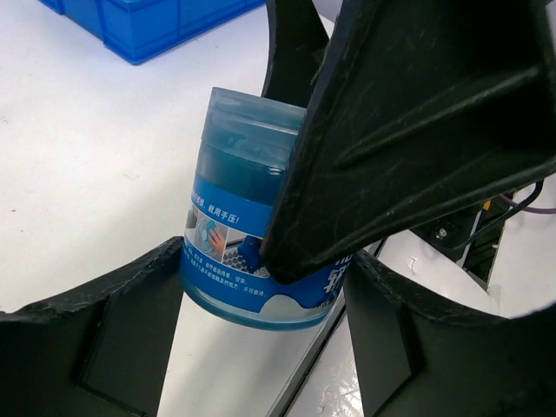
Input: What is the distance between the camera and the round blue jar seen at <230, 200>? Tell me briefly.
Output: 10.2 centimeters or so.
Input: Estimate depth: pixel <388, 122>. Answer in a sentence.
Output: Pixel <388, 122> sits about 8.2 centimeters away.
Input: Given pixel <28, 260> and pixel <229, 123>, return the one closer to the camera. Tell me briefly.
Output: Pixel <229, 123>, by the look of it.
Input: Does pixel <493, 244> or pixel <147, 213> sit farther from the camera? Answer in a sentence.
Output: Pixel <493, 244> lies farther out.
